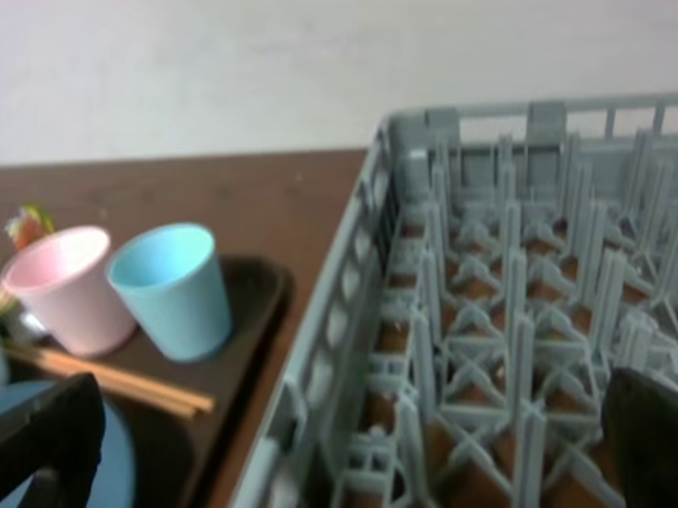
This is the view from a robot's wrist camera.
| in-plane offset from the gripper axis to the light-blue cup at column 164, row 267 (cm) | 14.9 left, then 11.3 down |
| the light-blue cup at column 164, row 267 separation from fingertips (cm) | 32.3 |
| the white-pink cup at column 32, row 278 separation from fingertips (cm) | 37.7 |
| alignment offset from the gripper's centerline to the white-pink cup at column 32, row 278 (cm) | 25.0 left, then 11.8 down |
